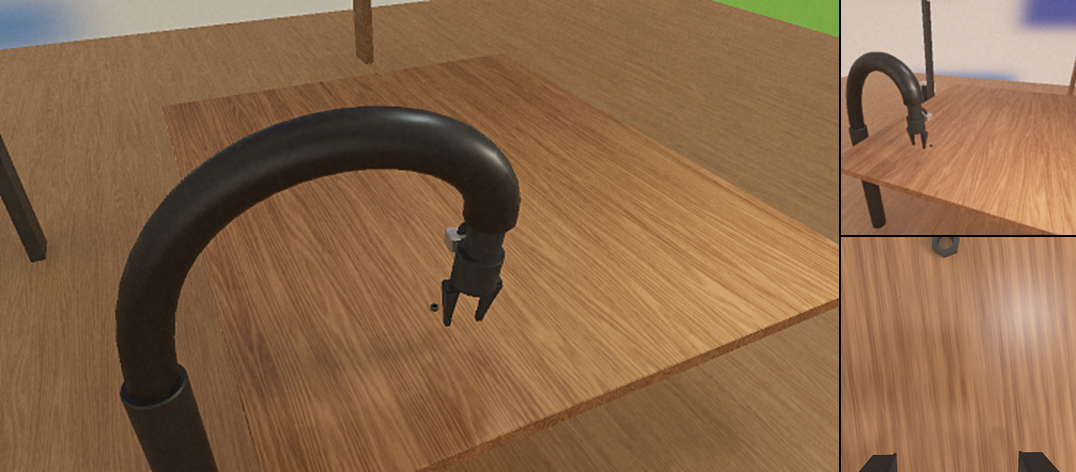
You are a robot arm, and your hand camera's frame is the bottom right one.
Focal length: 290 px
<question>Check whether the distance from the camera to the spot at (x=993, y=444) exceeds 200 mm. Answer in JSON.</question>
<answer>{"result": false}</answer>
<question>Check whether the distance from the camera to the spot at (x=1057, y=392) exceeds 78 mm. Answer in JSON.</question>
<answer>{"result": true}</answer>
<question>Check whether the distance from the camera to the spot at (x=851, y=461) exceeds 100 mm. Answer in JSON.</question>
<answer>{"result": true}</answer>
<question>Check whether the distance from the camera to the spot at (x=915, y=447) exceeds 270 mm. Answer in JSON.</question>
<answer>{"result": false}</answer>
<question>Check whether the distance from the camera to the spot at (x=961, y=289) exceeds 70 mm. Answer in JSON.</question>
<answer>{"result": true}</answer>
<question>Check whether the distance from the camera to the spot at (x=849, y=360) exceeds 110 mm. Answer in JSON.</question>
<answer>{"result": true}</answer>
